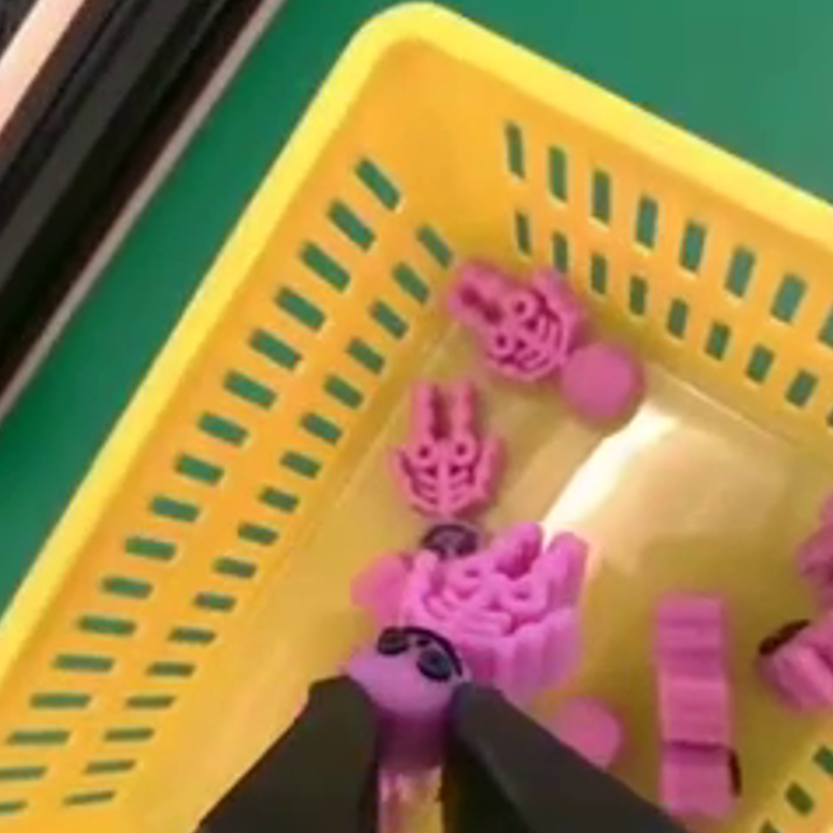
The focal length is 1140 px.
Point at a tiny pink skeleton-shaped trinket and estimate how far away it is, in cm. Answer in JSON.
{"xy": [446, 460], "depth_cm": 18.9}
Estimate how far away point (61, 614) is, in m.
0.143
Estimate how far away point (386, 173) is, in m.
0.146
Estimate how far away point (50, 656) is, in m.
0.146
